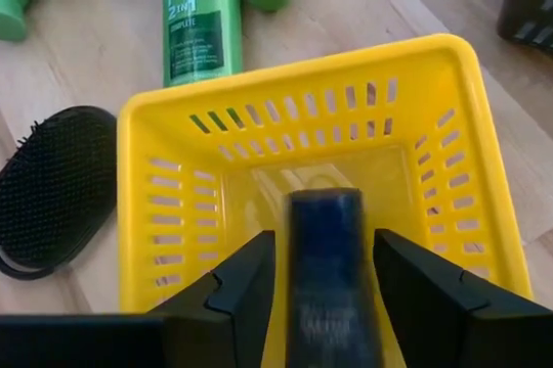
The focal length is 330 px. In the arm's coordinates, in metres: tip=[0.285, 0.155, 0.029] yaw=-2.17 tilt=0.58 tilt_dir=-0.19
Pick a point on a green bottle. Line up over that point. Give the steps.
Green bottle: pixel (200, 41)
Spot straight below the gripper: (330, 240)
Error right in the image ≈ -0.061 m
Error up in the image ≈ 0.089 m
Image right, in the arm's axes = (cos(yaw), sin(yaw)) = (cos(-2.17), sin(-2.17)) = (-0.564, -0.826)
Image up, in the arm's axes = (-sin(yaw), cos(yaw)) = (0.826, -0.564)
Move = error right × image right + error up × image up = -0.061 × (-0.564, -0.826) + 0.089 × (0.826, -0.564) = (0.108, 0.000) m
Goal = tip + move = (0.285, 0.155) + (0.108, 0.000) = (0.393, 0.155) m
Length of the move = √(0.108² + 0.000²) = 0.108 m
Lined up before the move (within 0.02 m)? 0.108 ≥ 0.02, so no
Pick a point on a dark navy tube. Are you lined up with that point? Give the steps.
Dark navy tube: pixel (325, 276)
Spot straight below the gripper: (330, 240)
Error right in the image ≈ -0.002 m
Error up in the image ≈ -0.011 m
Image right, in the arm's axes = (cos(yaw), sin(yaw)) = (cos(-2.17), sin(-2.17)) = (-0.564, -0.826)
Image up, in the arm's axes = (-sin(yaw), cos(yaw)) = (0.826, -0.564)
Move = error right × image right + error up × image up = -0.002 × (-0.564, -0.826) + (-0.011) × (0.826, -0.564) = (-0.008, 0.008) m
Goal = tip + move = (0.285, 0.155) + (-0.008, 0.008) = (0.277, 0.163) m
Length of the move = √((-0.008)² + 0.008²) = 0.011 m
Lined up (within 0.02 m)? 0.011 < 0.02, so yes
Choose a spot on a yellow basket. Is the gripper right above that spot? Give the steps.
Yellow basket: pixel (316, 153)
Spot straight below the gripper: (330, 240)
Error right in the image ≈ -0.012 m
Error up in the image ≈ 0.038 m
Image right, in the arm's axes = (cos(yaw), sin(yaw)) = (cos(-2.17), sin(-2.17)) = (-0.564, -0.826)
Image up, in the arm's axes = (-sin(yaw), cos(yaw)) = (0.826, -0.564)
Move = error right × image right + error up × image up = -0.012 × (-0.564, -0.826) + 0.038 × (0.826, -0.564) = (0.038, -0.012) m
Goal = tip + move = (0.285, 0.155) + (0.038, -0.012) = (0.323, 0.143) m
Length of the move = √(0.038² + (-0.012)²) = 0.040 m
Lined up (within 0.02 m)? 0.040 ≥ 0.02, so no
